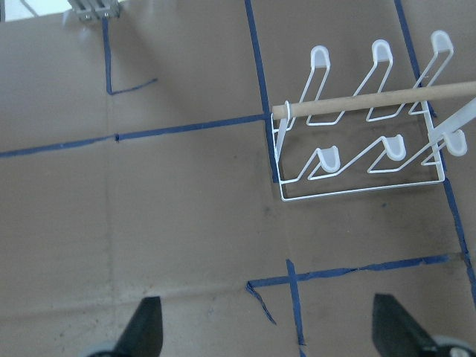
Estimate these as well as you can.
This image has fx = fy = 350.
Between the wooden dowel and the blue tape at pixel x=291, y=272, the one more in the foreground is the wooden dowel.
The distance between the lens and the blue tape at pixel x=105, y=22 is 22.6 inches.
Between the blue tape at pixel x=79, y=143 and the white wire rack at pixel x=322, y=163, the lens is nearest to the white wire rack.
